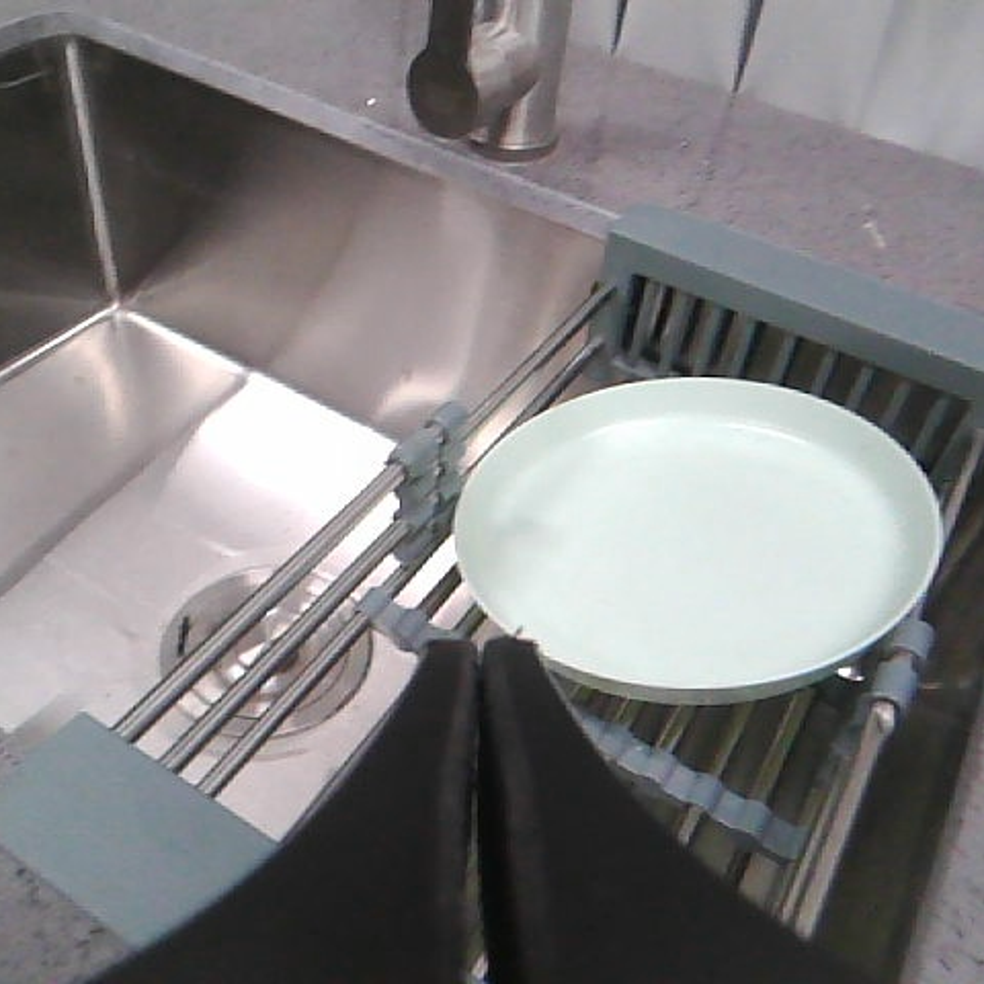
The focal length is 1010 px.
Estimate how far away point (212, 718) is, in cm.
32.3
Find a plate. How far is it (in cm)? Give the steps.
Position in the image: (700, 542)
Edge pixels: (456, 542), (941, 542)
Size in pixels = 941 - 456 = 485 px
True size ~ 18.1 cm
Depth = focal length * true size / size in pixels = 1010 * 18.1 / 485 = 37.7 cm
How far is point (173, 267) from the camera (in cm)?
70.2
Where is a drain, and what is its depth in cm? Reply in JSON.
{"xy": [212, 603], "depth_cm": 57.3}
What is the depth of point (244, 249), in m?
0.654
